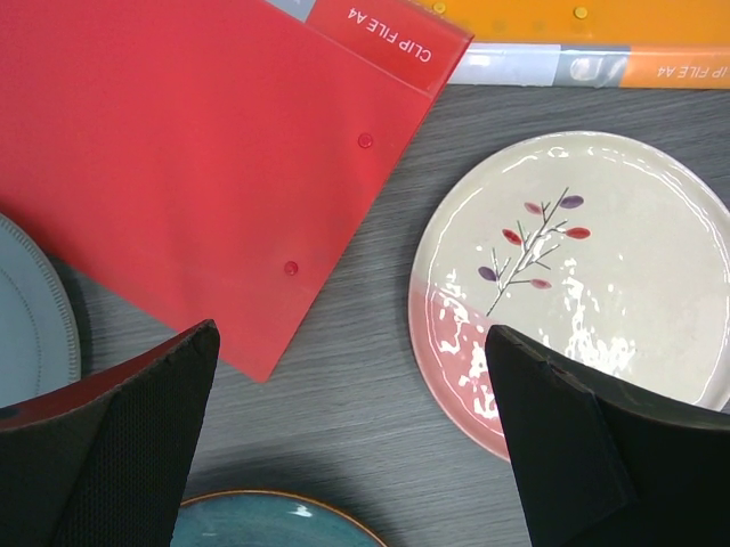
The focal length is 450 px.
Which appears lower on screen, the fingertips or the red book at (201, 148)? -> the fingertips
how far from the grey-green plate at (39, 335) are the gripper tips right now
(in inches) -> 9.1
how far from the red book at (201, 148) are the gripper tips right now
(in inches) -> 7.1
